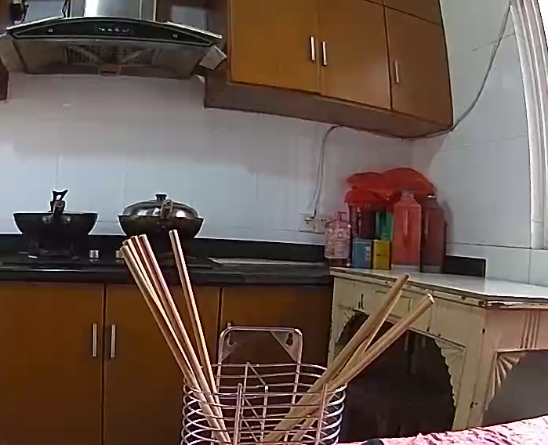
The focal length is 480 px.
How far back from the lens is the spot at x=364, y=412 (cm)? Format: JSON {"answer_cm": 136}
Out of the spot at x=49, y=8 and the spot at x=107, y=419, which one is the farther away? Format: JSON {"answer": "spot at x=49, y=8"}
how far is it the spot at x=370, y=157 to the spot at x=364, y=412
[cm] Format: JSON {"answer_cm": 140}
The spot at x=49, y=8 from the spot at x=107, y=419, distance (cm)? Format: JSON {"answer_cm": 177}
i need the depth for the spot at x=370, y=157
[cm] Format: JSON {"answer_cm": 243}
Which has the larger depth value, the spot at x=346, y=410 or the spot at x=413, y=259? Format: JSON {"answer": "spot at x=413, y=259"}
Find the real distance, not the image one, between the spot at x=346, y=410 and the spot at x=157, y=40. [cm] Format: JSON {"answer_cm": 143}
Range to the spot at x=157, y=40 (cm)? Format: JSON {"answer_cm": 164}
